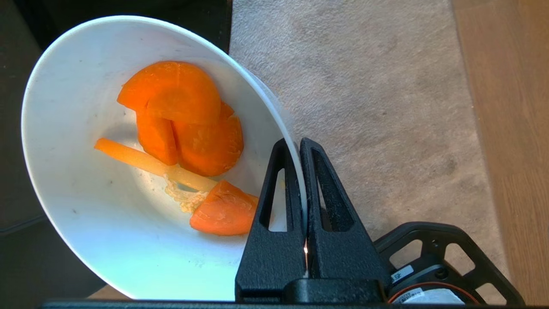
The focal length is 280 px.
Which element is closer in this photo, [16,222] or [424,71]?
[16,222]

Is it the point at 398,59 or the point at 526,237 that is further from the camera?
the point at 526,237

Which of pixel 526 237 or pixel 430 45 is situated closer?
pixel 430 45

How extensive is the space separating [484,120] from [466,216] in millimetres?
283

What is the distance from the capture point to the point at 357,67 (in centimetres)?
71.2

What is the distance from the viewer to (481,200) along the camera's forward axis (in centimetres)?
79.7

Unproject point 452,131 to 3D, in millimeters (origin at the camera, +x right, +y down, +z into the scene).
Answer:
(478, -67, 746)

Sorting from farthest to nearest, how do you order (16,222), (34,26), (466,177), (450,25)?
(466,177) > (450,25) > (16,222) > (34,26)

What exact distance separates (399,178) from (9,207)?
0.814 m

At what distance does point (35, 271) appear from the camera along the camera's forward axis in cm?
37.8

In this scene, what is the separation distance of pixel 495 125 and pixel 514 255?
1.403 feet

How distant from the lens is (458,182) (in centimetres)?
78.3

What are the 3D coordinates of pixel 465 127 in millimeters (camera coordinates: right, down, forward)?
(511, -76, 743)

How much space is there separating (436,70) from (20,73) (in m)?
0.817

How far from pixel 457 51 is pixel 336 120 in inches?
13.66

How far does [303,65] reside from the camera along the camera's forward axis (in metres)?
0.716

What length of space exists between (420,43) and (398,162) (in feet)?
1.025

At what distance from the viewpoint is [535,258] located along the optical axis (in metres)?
0.845

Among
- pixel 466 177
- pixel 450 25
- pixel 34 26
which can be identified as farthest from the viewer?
pixel 466 177

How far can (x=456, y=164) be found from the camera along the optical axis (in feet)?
2.524

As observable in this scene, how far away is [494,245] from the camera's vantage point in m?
0.837

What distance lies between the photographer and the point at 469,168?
0.772 meters

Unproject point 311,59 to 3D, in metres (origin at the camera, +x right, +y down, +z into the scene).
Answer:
(0.088, -0.248, 0.712)
